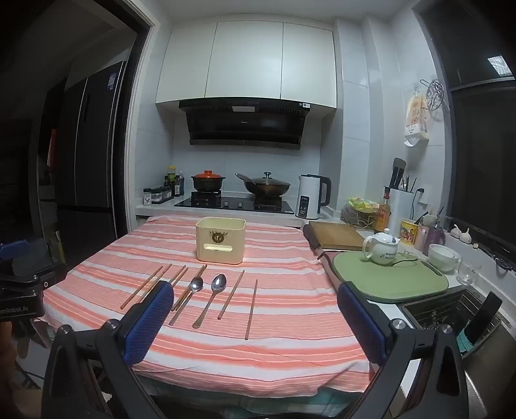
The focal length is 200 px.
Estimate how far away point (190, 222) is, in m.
1.035
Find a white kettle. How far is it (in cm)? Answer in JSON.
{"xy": [382, 252], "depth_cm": 50.3}
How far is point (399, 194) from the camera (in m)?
0.769
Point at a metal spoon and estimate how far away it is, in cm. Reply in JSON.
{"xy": [219, 281], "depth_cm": 51.6}
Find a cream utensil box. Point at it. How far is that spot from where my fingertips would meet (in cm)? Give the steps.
Where the fingertips would meet: pixel (256, 277), depth ≈ 12.9 cm
Cream utensil box: pixel (221, 238), depth ≈ 63.1 cm
Forward = object depth − fingertip depth = 63.1 − 12.9 = 50.2 cm
Right of the fingertips ≈ -10.7 cm
Down from the fingertips ≈ 1.2 cm
Straight-line distance = √(forward² + right² + down²) = √(50.2² + (-10.7)² + 1.2²) = 51.3 cm
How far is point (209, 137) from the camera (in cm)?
140.8
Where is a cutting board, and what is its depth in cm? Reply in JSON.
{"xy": [332, 234], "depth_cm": 76.6}
